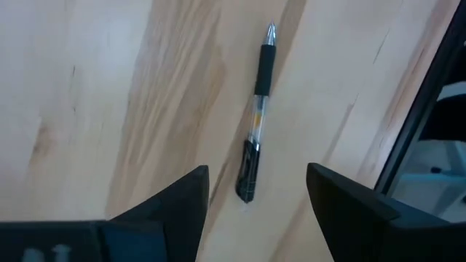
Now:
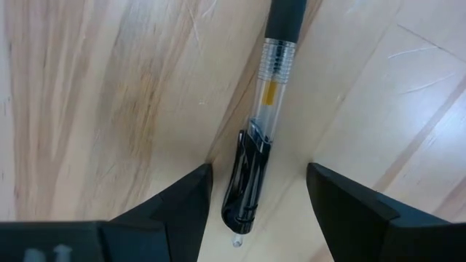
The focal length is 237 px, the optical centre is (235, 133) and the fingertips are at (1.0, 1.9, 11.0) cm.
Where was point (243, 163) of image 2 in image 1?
[247, 158]
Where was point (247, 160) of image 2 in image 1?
[249, 156]
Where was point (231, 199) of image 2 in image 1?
[241, 179]
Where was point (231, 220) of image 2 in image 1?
[242, 193]
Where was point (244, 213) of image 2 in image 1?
[249, 187]
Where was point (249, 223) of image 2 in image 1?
[251, 192]
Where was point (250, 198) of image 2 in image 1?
[252, 177]
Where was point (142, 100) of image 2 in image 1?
[193, 126]
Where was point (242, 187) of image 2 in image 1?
[246, 172]
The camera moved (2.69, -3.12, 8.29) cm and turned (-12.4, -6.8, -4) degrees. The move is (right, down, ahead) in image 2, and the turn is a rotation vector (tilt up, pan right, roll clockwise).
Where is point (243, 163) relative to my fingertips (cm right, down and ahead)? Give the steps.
Match in image 1: (247, 158)
Lens distortion: small
Without the rotation = (247, 158) rotated by (12.4, 6.8, 4) degrees = (276, 108)
Parallax in y = 108 - 163 = -55 px
Pixels from centre = 108 - 133 = -25 px
Depth = (focal length * move down - pixels from centre * move ahead) / parallax = (237 * (-3.12) - (-25) * 8.29) / (-55) = (-739.44 - (-207.25)) / (-55) = -532.19 / (-55) = 9.7 cm
Right of the camera = (x - centre x) * depth / focal length = (243 - 235) * 9.7 / 237 = 0.3 cm
Down from the camera = (y - centre y) * depth / focal length = (163 - 133) * 9.7 / 237 = 1.2 cm
Offset = (right, down, depth) - fingertips = (0.3, 1.2, 9.7) - (1.0, 1.9, 11.0) = (-0.7, -0.7, -1.3) cm
Between the fingers? maybe
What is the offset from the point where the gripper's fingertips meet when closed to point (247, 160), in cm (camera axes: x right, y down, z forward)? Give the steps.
Match in image 1: (249, 156)
Lens distortion: small
Without the rotation = (249, 156) rotated by (12.4, 6.8, 4) degrees = (278, 106)
Parallax in y = 106 - 160 = -54 px
Pixels from centre = 106 - 133 = -27 px
Depth = (focal length * move down - pixels from centre * move ahead) / parallax = (237 * (-3.12) - (-27) * 8.29) / (-54) = (-739.44 - (-223.83)) / (-54) = -515.61 / (-54) = 9.5 cm
Right of the camera = (x - centre x) * depth / focal length = (247 - 235) * 9.5 / 237 = 0.5 cm
Down from the camera = (y - centre y) * depth / focal length = (160 - 133) * 9.5 / 237 = 1.1 cm
Offset = (right, down, depth) - fingertips = (0.5, 1.1, 9.5) - (1.0, 1.9, 11.0) = (-0.5, -0.8, -1.5) cm
Between the fingers? maybe
